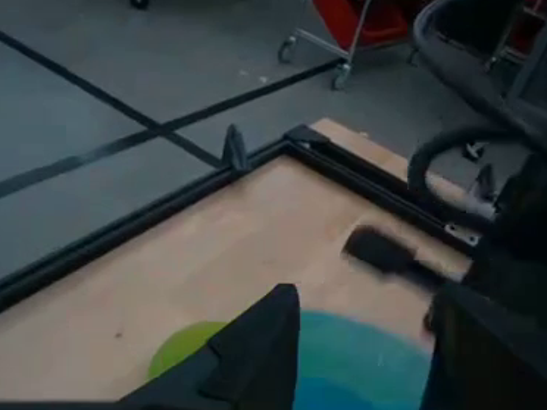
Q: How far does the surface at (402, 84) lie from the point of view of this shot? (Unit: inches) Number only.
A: 130.0
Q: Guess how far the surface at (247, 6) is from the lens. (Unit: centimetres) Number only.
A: 389.8
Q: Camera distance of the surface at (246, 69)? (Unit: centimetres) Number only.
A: 293.3
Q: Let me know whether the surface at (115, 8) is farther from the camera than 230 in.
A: no
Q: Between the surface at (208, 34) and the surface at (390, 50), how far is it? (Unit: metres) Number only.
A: 1.431
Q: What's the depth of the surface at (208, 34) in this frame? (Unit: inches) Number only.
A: 128.3
